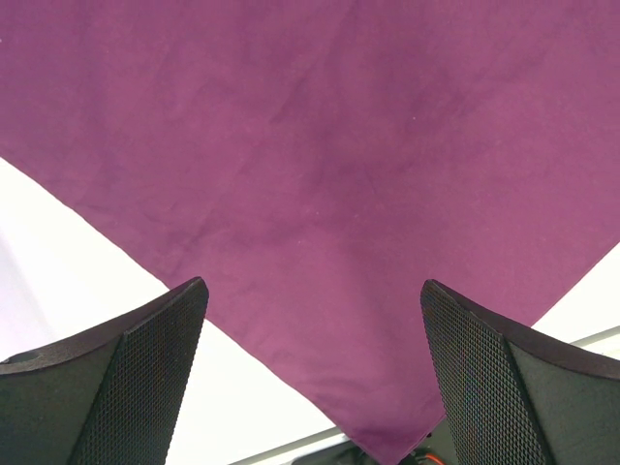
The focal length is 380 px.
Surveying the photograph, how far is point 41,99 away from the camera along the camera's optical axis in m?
0.35

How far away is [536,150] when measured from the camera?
0.32 meters

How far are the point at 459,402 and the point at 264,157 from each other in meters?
0.28

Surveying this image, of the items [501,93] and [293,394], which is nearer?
[501,93]

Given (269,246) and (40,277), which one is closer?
(269,246)

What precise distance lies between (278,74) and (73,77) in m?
0.19

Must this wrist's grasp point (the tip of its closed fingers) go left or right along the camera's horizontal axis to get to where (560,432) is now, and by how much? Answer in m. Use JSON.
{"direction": "right", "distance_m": 0.044}

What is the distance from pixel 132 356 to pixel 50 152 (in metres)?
0.36

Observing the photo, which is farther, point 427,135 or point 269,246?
point 269,246

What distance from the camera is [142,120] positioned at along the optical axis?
34.7 centimetres

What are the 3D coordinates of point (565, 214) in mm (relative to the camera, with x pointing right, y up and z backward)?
(216, 18, -324)

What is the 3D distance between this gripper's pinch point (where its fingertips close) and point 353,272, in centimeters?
20.8

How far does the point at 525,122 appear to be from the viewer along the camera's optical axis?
1.031ft

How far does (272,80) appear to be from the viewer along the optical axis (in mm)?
330

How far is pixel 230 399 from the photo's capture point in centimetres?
39.4

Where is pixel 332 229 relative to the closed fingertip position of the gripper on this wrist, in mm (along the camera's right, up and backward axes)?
(16, 26, -199)

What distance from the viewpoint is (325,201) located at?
344 millimetres

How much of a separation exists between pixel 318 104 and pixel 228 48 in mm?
92

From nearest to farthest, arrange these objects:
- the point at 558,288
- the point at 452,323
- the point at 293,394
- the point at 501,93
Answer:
the point at 452,323, the point at 501,93, the point at 558,288, the point at 293,394

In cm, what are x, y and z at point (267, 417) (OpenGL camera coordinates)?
(-5.1, -19.0, -39.3)

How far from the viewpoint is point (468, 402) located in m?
0.10

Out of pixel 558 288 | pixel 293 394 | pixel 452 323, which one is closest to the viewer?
pixel 452 323

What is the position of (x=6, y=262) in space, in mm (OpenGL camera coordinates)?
(-325, -28, -391)

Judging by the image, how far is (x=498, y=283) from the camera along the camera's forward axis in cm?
34.1

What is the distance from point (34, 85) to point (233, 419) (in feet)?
1.26

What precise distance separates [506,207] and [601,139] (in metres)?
0.09

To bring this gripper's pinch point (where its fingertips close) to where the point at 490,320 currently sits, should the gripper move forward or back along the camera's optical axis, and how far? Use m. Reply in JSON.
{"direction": "back", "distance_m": 0.049}
